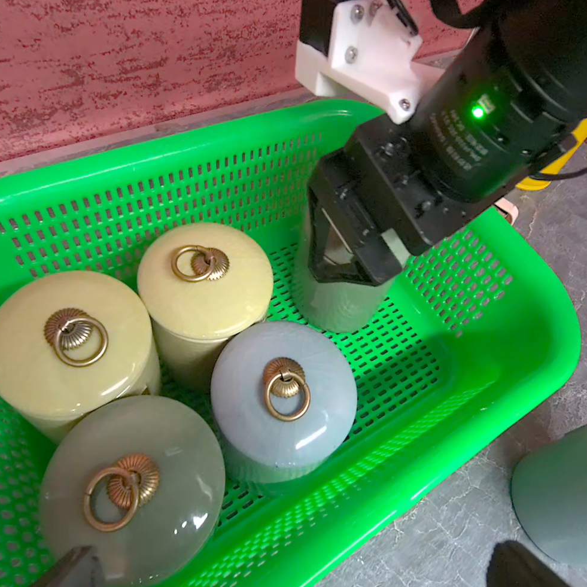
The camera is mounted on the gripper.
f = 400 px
In order to be centred horizontally, the olive canister at <131, 493> would have to be shifted to the right.
direction to move the olive canister at <131, 493> to reach the pale blue canister at <285, 407>, left or right: right
To line the grey-green tea canister at <337, 307> up with the gripper, the robot's other arm would have to move it in this image to the left.
The answer for where the grey-green tea canister at <337, 307> is vertically in the image relative to the olive canister at <131, 493> is up.
In image terms, the vertical direction the pale blue canister at <285, 407> must move to reach the grey-green tea canister at <337, 307> is up.
